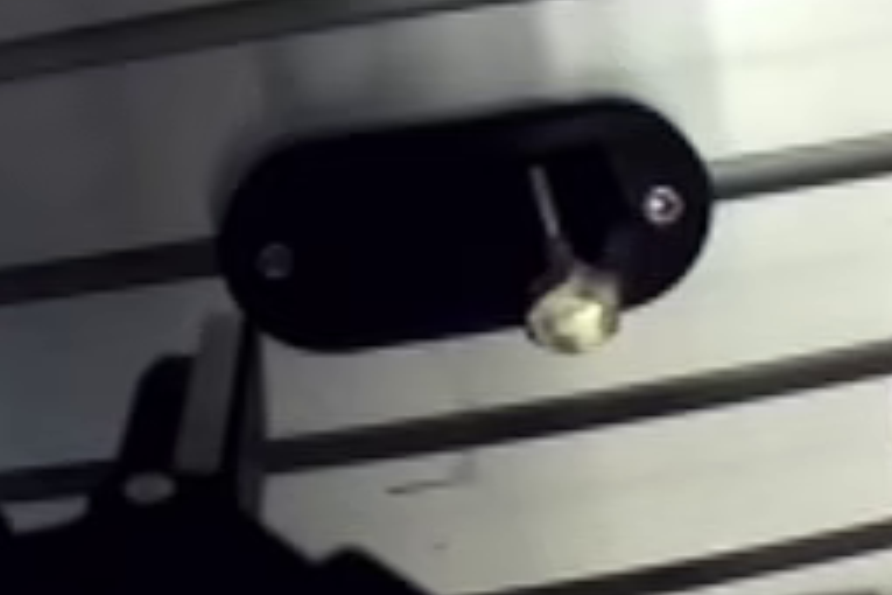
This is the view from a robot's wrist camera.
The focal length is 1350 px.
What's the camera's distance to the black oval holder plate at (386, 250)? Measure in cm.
27.8
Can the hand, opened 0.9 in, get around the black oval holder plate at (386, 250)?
No
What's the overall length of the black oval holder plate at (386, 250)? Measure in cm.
10.4
